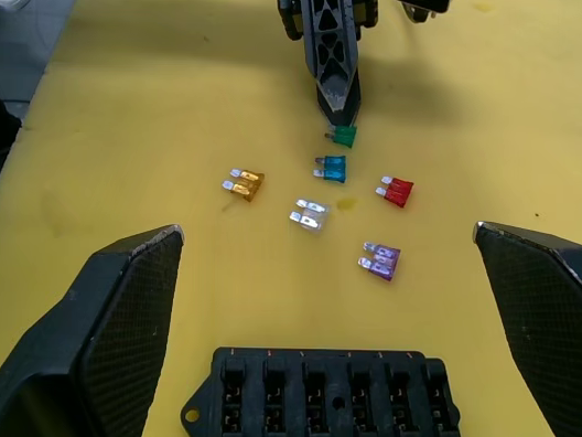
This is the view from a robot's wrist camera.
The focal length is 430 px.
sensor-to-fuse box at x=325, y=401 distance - 16.3 cm
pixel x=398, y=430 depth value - 15.8 cm
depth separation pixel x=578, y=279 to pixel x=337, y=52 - 18.2 cm
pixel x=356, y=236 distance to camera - 23.6 cm
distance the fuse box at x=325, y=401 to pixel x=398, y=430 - 2.8 cm
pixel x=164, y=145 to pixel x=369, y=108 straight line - 13.9 cm
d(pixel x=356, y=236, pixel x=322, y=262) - 2.6 cm
